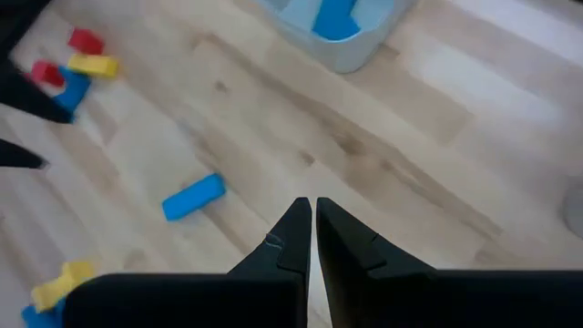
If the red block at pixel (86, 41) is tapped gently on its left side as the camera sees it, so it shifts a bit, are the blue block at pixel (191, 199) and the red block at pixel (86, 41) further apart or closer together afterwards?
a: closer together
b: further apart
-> a: closer together
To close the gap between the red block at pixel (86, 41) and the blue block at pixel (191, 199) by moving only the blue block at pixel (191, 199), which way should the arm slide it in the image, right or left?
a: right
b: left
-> b: left
